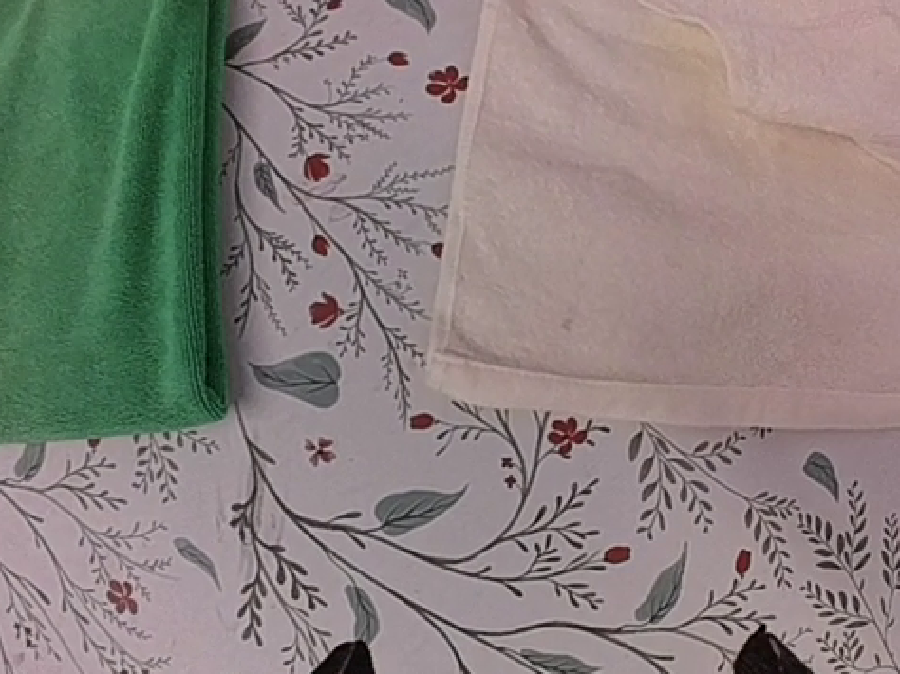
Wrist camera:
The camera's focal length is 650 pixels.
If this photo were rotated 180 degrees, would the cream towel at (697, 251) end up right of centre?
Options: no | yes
no
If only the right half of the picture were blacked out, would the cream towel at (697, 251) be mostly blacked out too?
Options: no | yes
yes
